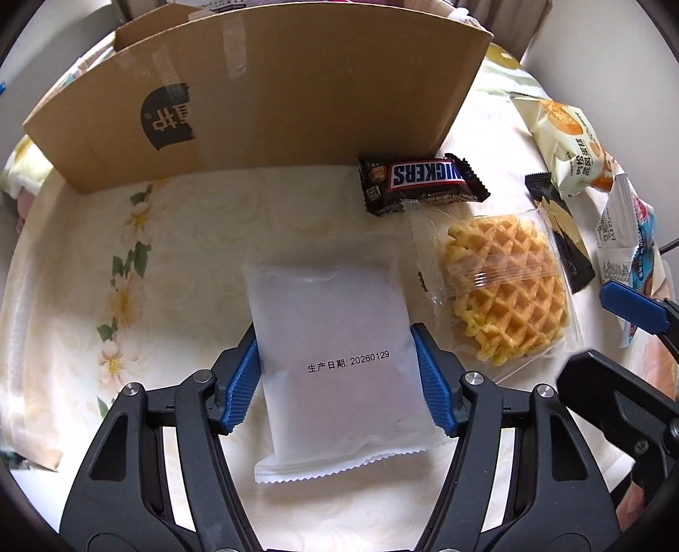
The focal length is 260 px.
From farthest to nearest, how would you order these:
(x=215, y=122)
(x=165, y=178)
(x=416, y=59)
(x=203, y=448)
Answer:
(x=165, y=178), (x=215, y=122), (x=416, y=59), (x=203, y=448)

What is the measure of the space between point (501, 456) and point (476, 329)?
3.51 inches

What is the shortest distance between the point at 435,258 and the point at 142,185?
21.1cm

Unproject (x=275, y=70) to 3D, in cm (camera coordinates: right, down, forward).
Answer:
(-2.9, -8.6, 9.4)

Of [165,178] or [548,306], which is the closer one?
[548,306]

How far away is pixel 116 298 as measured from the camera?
4.83 inches

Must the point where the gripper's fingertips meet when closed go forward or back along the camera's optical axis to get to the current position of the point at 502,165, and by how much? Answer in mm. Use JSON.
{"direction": "forward", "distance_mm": 45}

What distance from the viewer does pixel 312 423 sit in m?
0.086

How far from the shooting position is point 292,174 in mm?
158

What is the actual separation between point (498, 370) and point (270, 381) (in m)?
0.120

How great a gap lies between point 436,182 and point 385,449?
0.140 m

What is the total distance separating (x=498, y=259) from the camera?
0.114 m

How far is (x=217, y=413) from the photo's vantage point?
0.204 feet

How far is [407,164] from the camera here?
5.71 inches

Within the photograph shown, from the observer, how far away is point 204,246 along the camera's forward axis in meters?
0.139

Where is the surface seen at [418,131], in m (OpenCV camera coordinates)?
(0.045, -0.073, 0.131)

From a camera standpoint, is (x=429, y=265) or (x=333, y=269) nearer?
(x=333, y=269)

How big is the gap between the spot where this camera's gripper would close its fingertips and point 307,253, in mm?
43

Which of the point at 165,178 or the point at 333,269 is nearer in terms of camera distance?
the point at 333,269

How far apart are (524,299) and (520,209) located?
0.289 ft

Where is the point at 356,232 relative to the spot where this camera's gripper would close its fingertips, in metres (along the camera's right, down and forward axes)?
(0.009, -0.050, 0.014)

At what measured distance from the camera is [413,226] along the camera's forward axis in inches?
5.74

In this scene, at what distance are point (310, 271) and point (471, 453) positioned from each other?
0.085 metres

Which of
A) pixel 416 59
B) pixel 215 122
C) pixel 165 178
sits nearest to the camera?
pixel 416 59

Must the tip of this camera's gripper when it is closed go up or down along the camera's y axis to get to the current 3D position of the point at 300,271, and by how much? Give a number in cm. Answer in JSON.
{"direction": "up", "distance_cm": 3.0}

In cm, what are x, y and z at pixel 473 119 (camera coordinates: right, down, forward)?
(12.5, -13.1, 19.5)

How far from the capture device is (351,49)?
86mm
